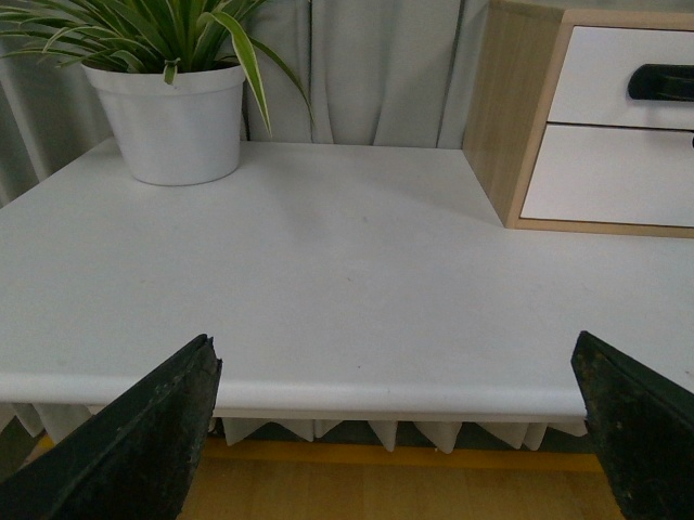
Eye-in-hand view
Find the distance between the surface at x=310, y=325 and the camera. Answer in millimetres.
329 mm
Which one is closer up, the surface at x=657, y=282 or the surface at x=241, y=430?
the surface at x=657, y=282
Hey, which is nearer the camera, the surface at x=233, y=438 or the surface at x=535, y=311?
the surface at x=535, y=311
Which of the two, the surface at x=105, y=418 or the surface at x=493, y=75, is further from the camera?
the surface at x=493, y=75
